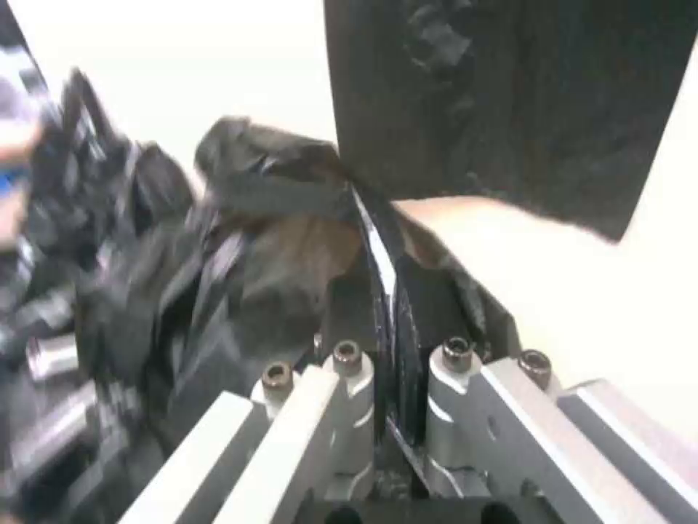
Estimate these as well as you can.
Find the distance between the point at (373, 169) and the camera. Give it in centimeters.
39 centimeters
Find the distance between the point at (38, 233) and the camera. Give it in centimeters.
71 centimeters
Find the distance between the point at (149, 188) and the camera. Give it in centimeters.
68 centimeters
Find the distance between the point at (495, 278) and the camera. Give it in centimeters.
45 centimeters
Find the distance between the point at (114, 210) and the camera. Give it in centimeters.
72 centimeters
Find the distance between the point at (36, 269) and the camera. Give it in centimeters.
66 centimeters
